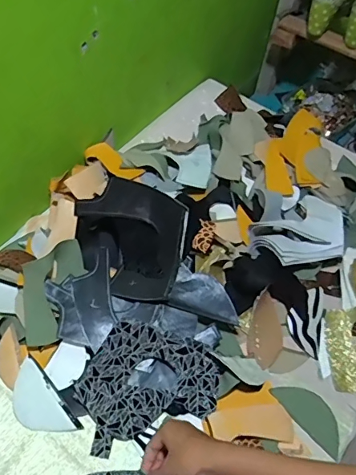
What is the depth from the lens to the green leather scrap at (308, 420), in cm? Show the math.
Opposite edges: (271, 389), (338, 455)
Actual size across the view ≈ 13.5 cm
Size in pixels = √((338 − 271)² + (455 − 389)²) = 94 px
Focal length ≈ 450 px
Depth = focal length × actual size / size in pixels = 450 × 13.5 / 94 = 64.6 cm
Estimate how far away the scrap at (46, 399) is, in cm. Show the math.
Opposite edges: (26, 358), (76, 430)
Actual size across the view ≈ 12.4 cm
Size in pixels = √((76 − 26)² + (430 − 358)²) = 88 px
Depth = focal length × actual size / size in pixels = 450 × 12.4 / 88 = 63.4 cm
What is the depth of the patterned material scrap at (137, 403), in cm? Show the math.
Opposite edges: (74, 388), (219, 388)
Actual size across the view ≈ 20.6 cm
Size in pixels = 219 − 74 = 145 px
Depth = focal length × actual size / size in pixels = 450 × 20.6 / 145 = 63.9 cm
